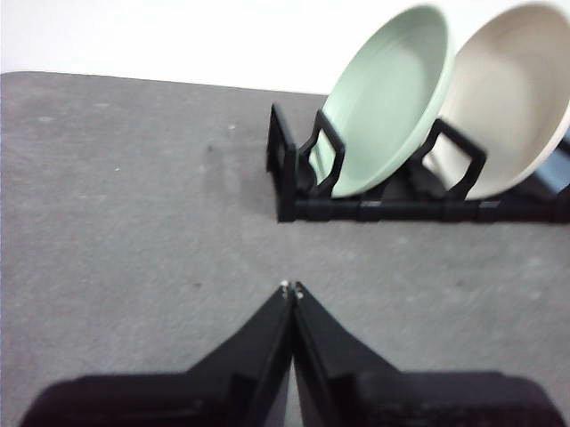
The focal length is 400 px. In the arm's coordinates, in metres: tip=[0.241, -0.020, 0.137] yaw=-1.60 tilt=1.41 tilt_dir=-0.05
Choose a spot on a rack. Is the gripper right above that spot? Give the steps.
Rack: pixel (356, 200)
Spot straight below the gripper: below the image
Gap right in the image ≈ 0.075 m
Gap up in the image ≈ 0.263 m
Image right, in the arm's axes = (cos(yaw), sin(yaw)) = (cos(-1.60), sin(-1.60)) = (-0.029, -1.000)
Image up, in the arm's axes = (-sin(yaw), cos(yaw)) = (1.000, -0.029)
Move = gap right · image right + gap up · image up = 0.075 · (-0.029, -1.000) + 0.263 · (1.000, -0.029) = (0.261, -0.083) m
Goal = tip + move = (0.241, -0.020) + (0.261, -0.083) = (0.502, -0.103) m
Distance to move = √(0.261² + (-0.083)²) = 0.274 m
Lined up (within 0.02 m)? 0.274 ≥ 0.02, so no
